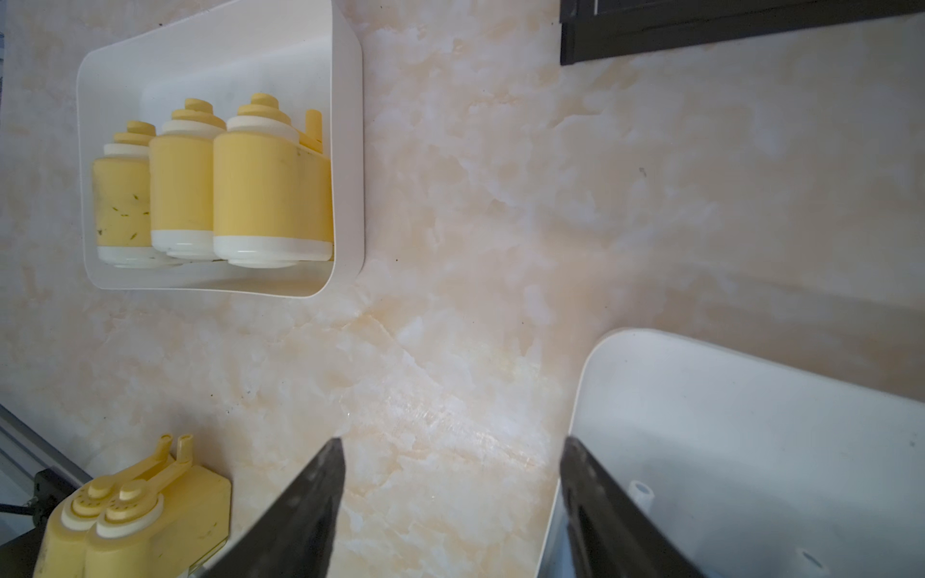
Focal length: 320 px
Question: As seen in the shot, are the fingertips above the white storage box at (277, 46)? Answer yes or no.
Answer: no

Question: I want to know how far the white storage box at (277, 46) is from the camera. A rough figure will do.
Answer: 256 mm

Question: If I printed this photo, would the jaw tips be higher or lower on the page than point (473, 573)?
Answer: higher

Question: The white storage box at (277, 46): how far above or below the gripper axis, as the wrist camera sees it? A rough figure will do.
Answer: 127 mm up

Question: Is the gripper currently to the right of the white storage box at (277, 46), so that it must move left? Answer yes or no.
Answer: yes

